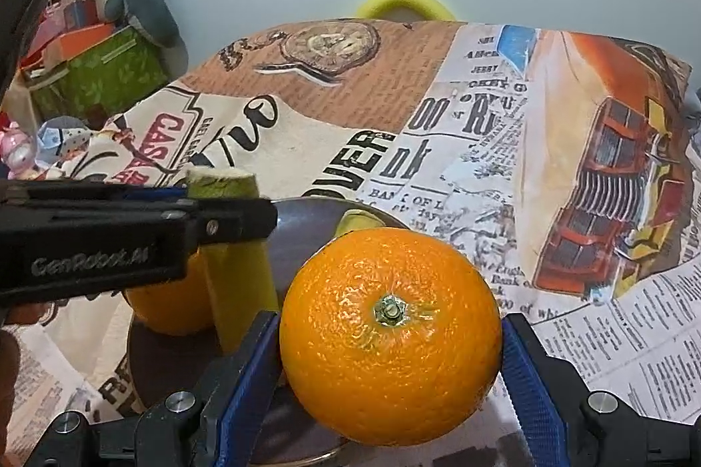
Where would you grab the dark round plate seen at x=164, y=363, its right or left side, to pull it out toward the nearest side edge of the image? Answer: left
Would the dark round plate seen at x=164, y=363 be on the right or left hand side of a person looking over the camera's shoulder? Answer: left
